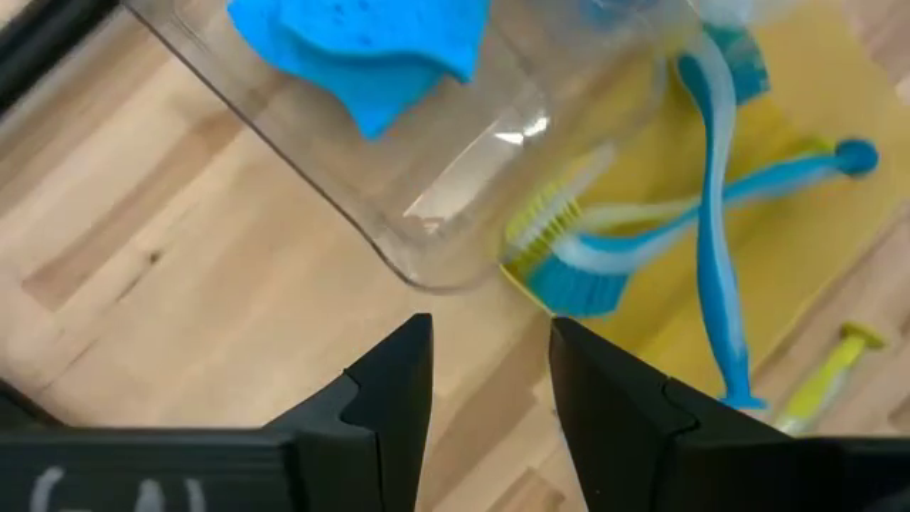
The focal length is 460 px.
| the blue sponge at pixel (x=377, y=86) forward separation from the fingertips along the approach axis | 193 mm |
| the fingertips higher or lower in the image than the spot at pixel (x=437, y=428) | higher |
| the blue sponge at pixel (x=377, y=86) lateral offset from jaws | left: 59 mm |
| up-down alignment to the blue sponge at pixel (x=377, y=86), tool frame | up: 59 mm |
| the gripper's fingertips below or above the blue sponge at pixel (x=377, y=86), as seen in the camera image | below |
